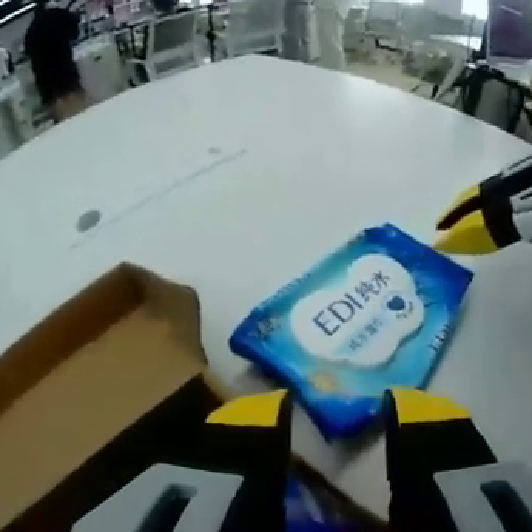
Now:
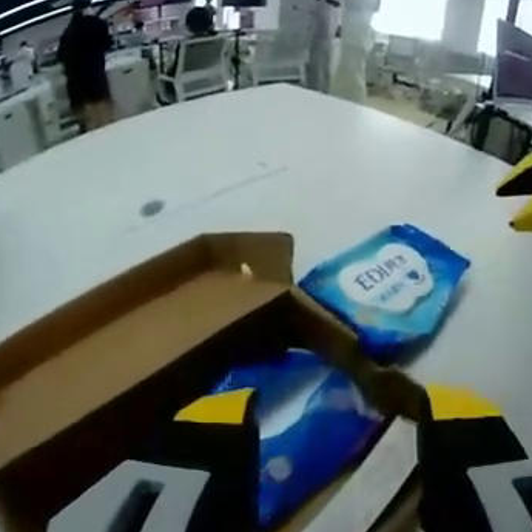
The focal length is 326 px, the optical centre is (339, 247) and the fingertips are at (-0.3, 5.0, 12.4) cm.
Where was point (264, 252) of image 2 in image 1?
[172, 305]
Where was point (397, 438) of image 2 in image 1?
out of view
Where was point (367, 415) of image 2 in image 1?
[326, 522]
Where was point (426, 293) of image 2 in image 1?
[414, 330]
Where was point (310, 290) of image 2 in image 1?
[249, 345]
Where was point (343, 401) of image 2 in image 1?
[296, 512]
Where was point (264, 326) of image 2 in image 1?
[178, 418]
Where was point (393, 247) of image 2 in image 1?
[371, 260]
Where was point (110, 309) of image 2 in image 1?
[40, 362]
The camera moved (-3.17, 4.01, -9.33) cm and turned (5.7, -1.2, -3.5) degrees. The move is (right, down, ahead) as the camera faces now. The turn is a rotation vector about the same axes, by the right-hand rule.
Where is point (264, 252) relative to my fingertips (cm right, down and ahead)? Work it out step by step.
Match in image 1: (172, 305)
Lens distortion: too large to triangulate
Depth by eye ≈ 25.6 cm
Right of the camera = (x − centre x) × depth ÷ focal length = (264 − 339) × 25.6 ÷ 326 = -5.9 cm
Down from the camera = (y − centre y) × depth ÷ focal length = (252 − 247) × 25.6 ÷ 326 = 0.4 cm
From the fingertips = (right, down, depth) − fingertips = (-5.9, 0.4, 25.6) − (-0.3, 5.0, 12.4) = (-5.6, -4.6, 13.2) cm
Between the fingers? no
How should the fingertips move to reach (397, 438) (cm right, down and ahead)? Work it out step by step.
Match in image 1: out of view, so can't triangulate
Depth by eye ≈ 17.1 cm
Right of the camera ≈ 3.5 cm
Down from the camera ≈ 11.6 cm
From the fingertips = (right, down, depth) − fingertips = (3.5, 11.6, 17.1) − (-0.3, 5.0, 12.4) = (3.8, 6.6, 4.7) cm
Between the fingers? no
